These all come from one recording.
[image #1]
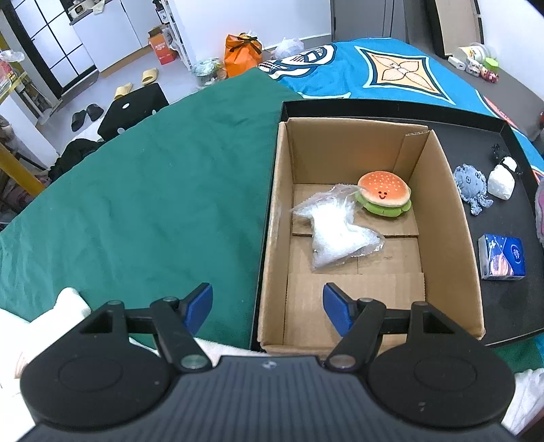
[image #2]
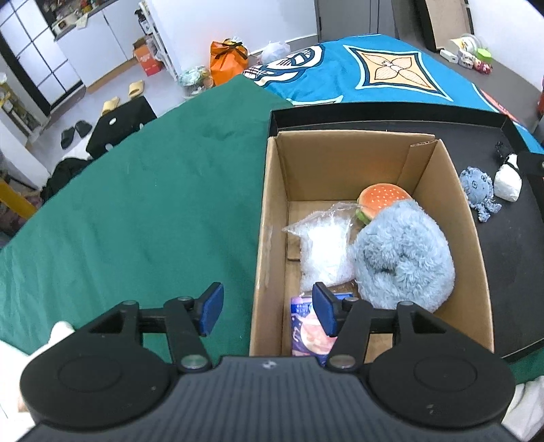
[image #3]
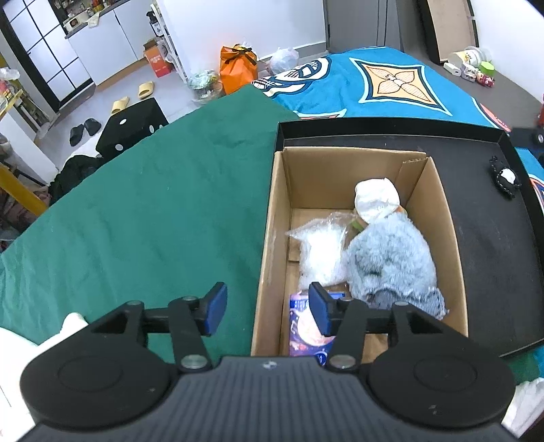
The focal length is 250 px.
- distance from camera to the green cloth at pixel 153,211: 35.8 centimeters
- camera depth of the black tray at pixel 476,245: 23.5 centimeters
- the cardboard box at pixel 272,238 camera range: 19.3 centimeters
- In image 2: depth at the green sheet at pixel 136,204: 33.3 centimeters
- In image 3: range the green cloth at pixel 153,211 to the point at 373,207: 30.5 centimeters
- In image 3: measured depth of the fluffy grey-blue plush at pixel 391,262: 17.4 centimeters
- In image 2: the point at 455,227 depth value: 15.6 centimeters
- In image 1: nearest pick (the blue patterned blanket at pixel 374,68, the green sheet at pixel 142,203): the green sheet
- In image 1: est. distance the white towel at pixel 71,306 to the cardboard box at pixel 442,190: 44.1 centimeters
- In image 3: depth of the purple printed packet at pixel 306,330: 20.4 centimeters
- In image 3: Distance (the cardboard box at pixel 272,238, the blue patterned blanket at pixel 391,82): 44.4 centimeters
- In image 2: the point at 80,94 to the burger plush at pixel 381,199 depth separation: 160.3 centimeters
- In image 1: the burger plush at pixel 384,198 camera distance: 23.1 centimeters
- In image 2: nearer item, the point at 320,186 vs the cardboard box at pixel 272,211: the cardboard box at pixel 272,211
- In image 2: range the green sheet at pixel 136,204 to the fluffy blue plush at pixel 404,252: 34.0 centimeters
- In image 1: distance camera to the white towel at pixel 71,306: 24.9 centimeters
